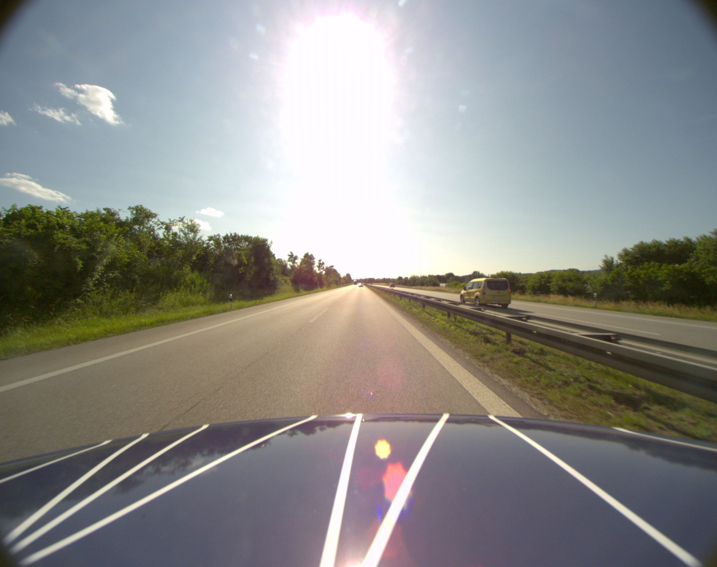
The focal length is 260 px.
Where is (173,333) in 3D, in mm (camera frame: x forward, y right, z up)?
(9542, -6904, -1855)

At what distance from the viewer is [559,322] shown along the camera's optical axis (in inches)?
410

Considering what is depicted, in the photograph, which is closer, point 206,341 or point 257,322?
point 206,341

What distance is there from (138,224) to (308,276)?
38764mm

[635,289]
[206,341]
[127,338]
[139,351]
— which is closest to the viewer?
[139,351]

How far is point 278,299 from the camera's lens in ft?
94.2

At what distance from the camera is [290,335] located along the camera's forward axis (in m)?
8.37

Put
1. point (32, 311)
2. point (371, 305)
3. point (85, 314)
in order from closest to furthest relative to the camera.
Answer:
point (32, 311), point (85, 314), point (371, 305)

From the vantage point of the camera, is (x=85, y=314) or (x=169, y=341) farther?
(x=85, y=314)

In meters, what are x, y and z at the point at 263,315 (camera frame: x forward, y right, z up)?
(14.33, -5.30, -1.78)

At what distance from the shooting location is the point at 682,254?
226ft

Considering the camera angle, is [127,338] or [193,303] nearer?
[127,338]

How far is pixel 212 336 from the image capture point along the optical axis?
28.2 ft

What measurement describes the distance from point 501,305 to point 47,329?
62.6 ft

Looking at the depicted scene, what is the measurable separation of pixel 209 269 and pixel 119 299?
52.2 ft

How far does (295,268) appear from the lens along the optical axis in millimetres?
51700

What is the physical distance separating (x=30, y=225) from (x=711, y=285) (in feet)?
128

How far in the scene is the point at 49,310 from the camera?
10.5 metres

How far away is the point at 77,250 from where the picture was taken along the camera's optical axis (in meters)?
10.4

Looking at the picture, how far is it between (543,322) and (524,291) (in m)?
1.89

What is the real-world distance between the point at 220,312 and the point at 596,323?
62.5 feet

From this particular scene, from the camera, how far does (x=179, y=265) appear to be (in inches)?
907

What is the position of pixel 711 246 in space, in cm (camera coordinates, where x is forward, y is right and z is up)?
(5869, 8131, 854)
